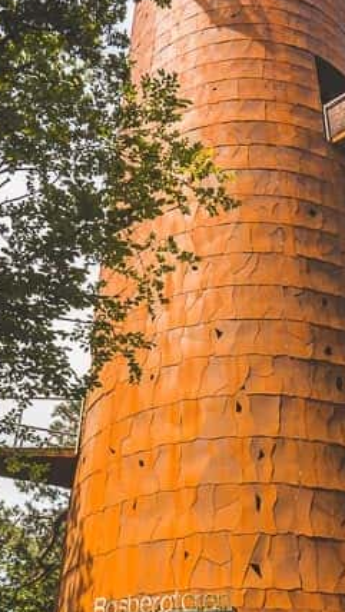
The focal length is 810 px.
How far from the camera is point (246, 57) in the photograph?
19.9 meters

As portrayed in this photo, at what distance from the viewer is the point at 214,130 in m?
18.6

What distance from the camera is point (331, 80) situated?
21.4 meters

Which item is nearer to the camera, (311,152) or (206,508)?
(206,508)

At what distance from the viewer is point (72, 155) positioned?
13.1 m

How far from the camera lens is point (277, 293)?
16.1 m

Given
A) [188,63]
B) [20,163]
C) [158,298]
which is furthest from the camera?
[188,63]

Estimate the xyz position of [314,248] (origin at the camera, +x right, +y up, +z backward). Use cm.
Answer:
(297, 121, -1702)

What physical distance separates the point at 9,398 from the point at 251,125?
9113 mm

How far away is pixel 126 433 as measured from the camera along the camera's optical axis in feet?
51.6

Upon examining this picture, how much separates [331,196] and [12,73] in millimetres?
8476

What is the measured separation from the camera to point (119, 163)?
13.8 m

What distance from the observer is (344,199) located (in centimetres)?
1842

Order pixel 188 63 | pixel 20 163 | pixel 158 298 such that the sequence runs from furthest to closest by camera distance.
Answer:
pixel 188 63 → pixel 158 298 → pixel 20 163

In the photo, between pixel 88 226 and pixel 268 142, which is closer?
pixel 88 226

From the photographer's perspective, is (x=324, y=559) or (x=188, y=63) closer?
(x=324, y=559)

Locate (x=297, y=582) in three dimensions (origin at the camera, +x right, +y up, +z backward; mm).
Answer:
(2002, -4453, -12878)

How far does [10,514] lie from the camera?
26.2m

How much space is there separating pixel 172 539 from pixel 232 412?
253cm

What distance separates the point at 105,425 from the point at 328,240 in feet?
20.0

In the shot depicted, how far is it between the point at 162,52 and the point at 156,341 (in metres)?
9.10

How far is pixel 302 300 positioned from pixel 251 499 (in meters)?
4.37

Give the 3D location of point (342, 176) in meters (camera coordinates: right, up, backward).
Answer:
(3.96, 3.00, -18.89)
